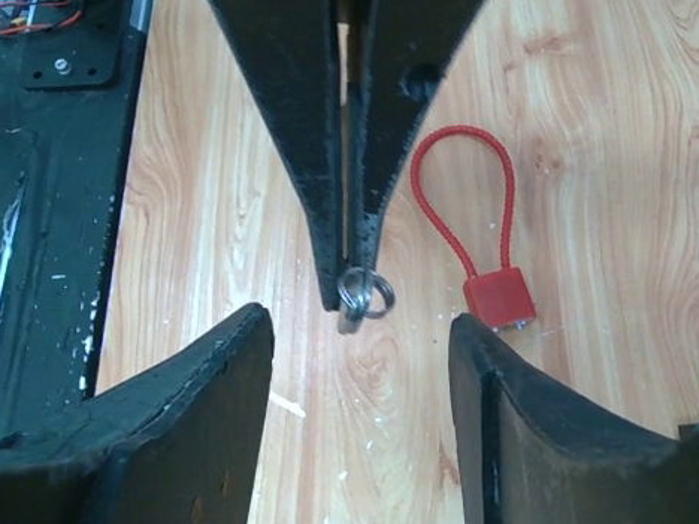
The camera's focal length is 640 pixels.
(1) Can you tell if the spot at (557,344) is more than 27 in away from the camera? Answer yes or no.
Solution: No
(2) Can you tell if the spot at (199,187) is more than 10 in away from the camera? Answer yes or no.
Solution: Yes
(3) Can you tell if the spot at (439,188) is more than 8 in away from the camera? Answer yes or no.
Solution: Yes
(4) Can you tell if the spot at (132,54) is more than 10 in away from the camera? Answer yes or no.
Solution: Yes
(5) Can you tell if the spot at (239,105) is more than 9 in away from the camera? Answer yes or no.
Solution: Yes
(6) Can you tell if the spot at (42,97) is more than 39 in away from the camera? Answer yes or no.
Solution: No
